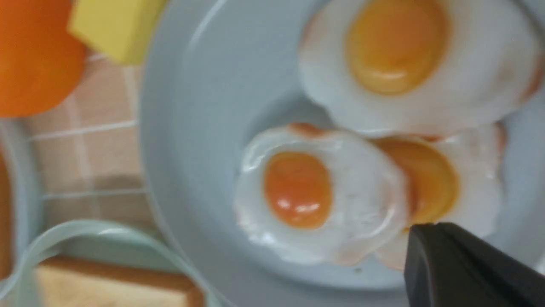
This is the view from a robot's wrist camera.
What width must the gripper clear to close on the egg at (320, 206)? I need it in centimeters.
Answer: 8.1
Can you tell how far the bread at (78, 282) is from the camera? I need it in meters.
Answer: 0.235
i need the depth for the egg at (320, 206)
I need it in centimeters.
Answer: 16.9
